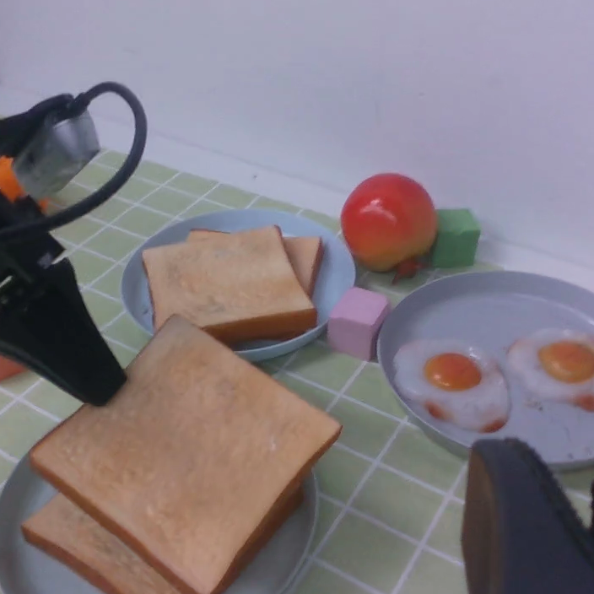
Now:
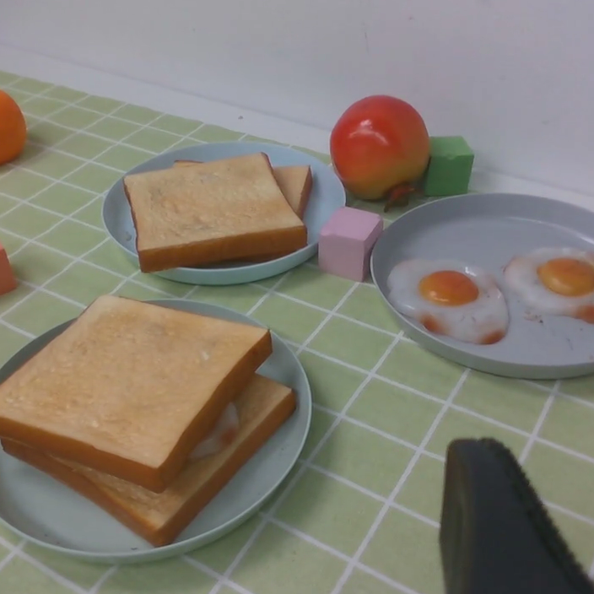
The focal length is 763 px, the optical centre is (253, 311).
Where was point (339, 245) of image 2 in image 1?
[347, 328]
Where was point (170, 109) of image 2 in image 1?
[185, 168]
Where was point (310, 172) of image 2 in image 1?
[320, 244]
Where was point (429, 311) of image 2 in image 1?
[433, 397]
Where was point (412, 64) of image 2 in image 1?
[419, 137]
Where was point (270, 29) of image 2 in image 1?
[282, 97]
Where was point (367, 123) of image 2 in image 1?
[377, 202]
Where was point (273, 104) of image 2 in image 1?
[285, 165]
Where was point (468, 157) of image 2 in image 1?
[475, 232]
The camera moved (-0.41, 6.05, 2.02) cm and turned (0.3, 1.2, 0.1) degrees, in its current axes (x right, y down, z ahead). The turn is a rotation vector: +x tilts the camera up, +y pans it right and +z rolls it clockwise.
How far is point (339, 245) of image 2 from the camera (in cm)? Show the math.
In image 1: (347, 328)
Lens distortion: small
Corrected for the turn = (347, 328) rotated by (-0.3, -1.2, -0.1) degrees = (331, 332)
Parallax in y = 332 - 245 = 87 px
Pixels from centre = 332 - 311 = 21 px
Depth = (focal length * move down - pixels from centre * move ahead) / parallax = (763 * 6.05 - 21 * 2.02) / 87 = (4616.15 - 42.42) / 87 = 4573.73 / 87 = 52.6 cm
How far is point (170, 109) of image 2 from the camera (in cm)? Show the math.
In image 1: (185, 168)
Lens distortion: small
Corrected for the turn = (185, 168) rotated by (-0.3, -1.2, -0.1) degrees = (169, 172)
Parallax in y = 172 - 109 = 63 px
Pixels from centre = 172 - 311 = -139 px
Depth = (focal length * move down - pixels from centre * move ahead) / parallax = (763 * 6.05 - (-139) * 2.02) / 63 = (4616.15 - (-280.78)) / 63 = 4896.93 / 63 = 77.7 cm
